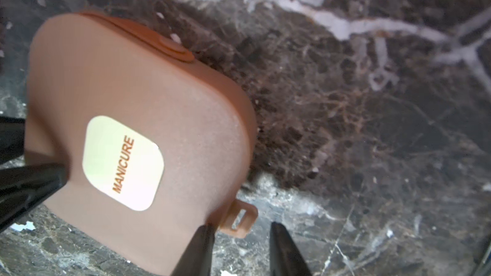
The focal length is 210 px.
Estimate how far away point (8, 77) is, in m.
0.132
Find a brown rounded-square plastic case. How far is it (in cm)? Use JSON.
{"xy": [107, 68], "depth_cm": 8.4}
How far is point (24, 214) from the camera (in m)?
0.095
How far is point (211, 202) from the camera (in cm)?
9.0
